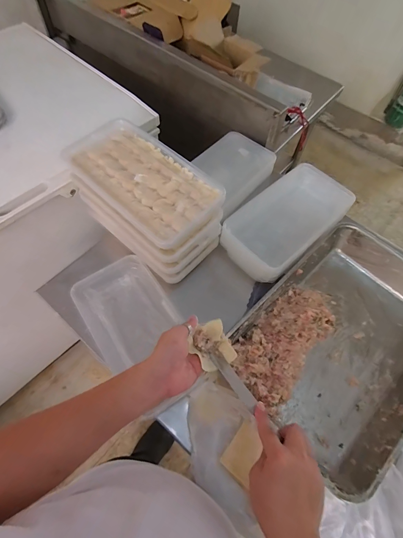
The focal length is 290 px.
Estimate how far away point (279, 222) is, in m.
0.670
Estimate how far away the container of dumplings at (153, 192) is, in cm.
59.1
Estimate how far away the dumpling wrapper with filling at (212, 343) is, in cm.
50.0
